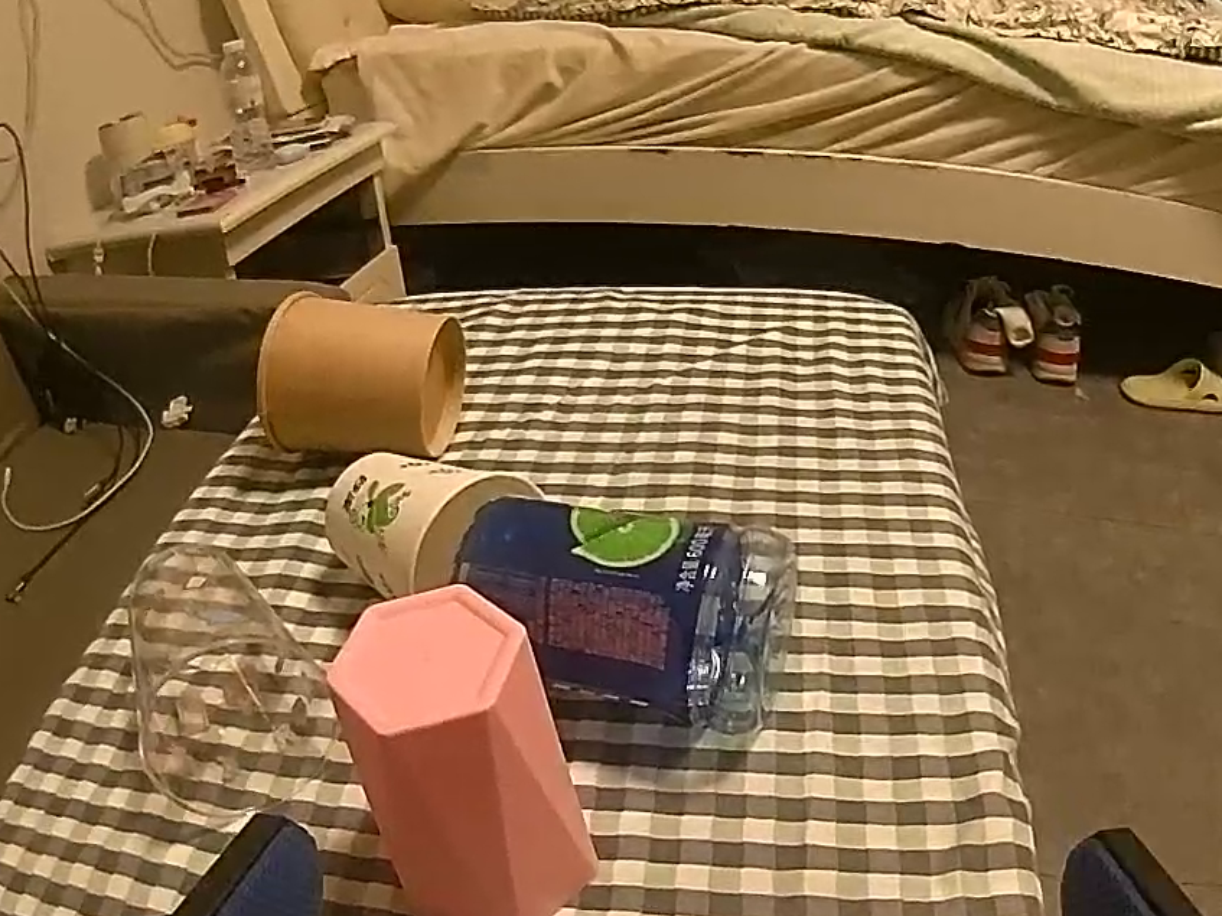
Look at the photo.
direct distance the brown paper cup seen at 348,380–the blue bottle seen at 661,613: 23 centimetres
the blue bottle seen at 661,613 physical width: 6 centimetres
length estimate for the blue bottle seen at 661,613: 11 centimetres
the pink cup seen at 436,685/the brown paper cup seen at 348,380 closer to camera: The pink cup
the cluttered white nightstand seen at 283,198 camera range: 111 centimetres
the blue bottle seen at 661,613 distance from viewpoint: 27 centimetres
